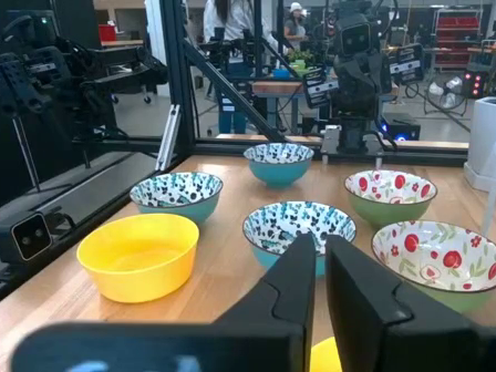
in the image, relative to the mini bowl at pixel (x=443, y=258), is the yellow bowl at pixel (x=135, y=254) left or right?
Left.
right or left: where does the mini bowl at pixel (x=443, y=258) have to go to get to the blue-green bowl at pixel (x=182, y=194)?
Left.
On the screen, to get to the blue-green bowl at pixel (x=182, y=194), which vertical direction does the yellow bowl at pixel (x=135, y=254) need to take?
Up.
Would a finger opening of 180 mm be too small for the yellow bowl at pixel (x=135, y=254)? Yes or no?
No.
